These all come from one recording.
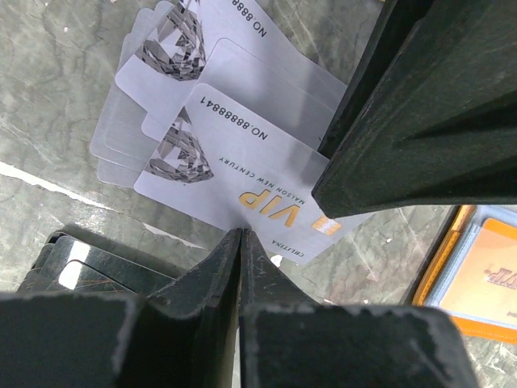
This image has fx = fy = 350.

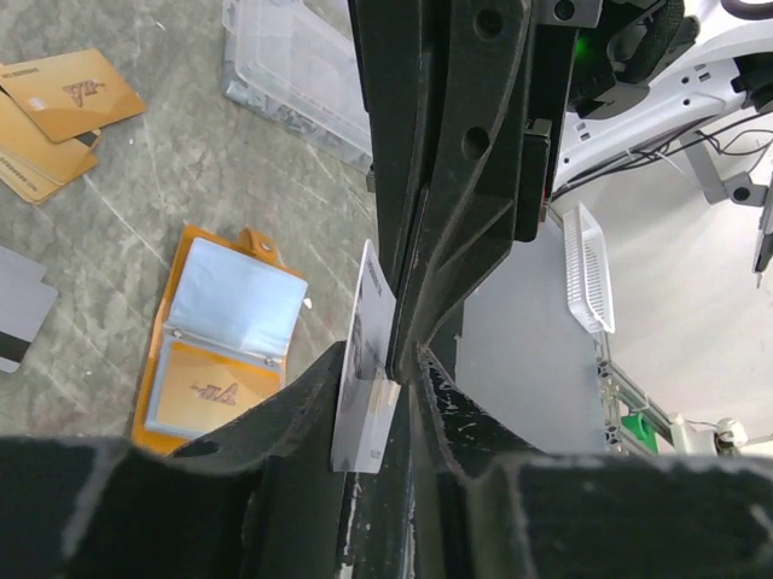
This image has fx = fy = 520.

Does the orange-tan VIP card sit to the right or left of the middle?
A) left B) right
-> A
